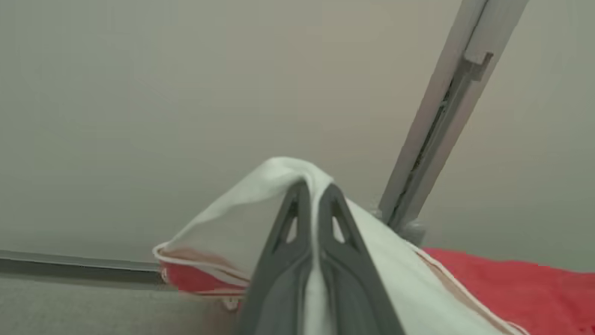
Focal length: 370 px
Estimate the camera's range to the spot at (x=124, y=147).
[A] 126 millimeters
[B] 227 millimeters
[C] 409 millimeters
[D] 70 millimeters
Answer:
[C]
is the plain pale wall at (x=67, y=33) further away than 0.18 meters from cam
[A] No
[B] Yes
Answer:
[B]
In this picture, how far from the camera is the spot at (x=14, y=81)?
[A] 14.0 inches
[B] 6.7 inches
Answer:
[A]
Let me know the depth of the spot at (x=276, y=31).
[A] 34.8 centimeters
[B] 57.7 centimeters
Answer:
[A]
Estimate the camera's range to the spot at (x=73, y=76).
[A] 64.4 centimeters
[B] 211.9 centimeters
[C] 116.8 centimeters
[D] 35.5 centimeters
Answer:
[D]
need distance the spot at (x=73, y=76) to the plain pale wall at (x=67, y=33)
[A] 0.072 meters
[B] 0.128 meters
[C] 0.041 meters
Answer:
[C]
